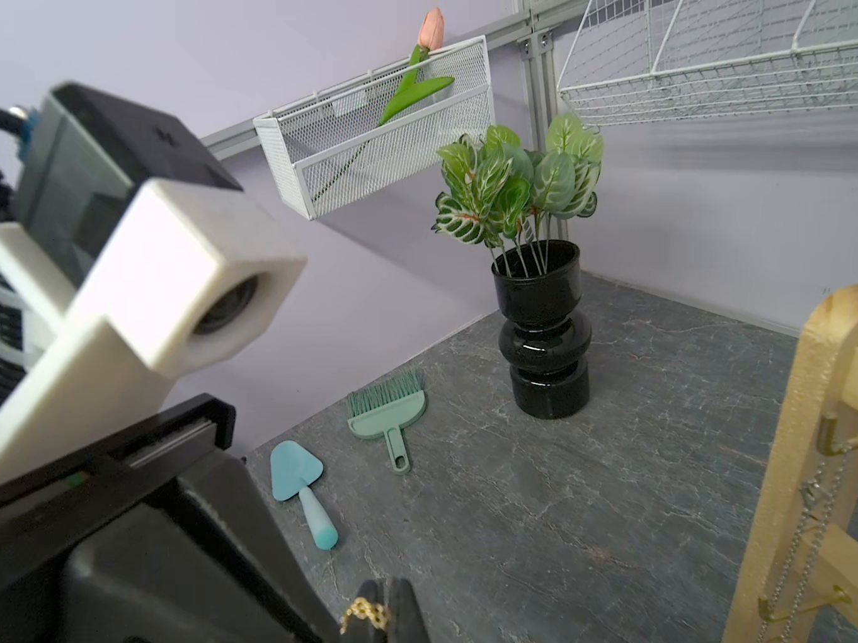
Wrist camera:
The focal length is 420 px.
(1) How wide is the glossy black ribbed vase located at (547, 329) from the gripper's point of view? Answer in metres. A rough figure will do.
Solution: 0.10 m
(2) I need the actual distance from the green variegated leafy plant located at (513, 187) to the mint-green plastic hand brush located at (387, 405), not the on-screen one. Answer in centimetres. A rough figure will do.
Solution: 33 cm
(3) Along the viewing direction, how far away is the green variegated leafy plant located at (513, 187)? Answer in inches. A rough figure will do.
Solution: 16 in
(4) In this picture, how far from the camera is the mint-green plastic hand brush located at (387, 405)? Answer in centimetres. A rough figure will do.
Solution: 63 cm
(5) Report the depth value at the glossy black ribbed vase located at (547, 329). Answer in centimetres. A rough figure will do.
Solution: 46 cm
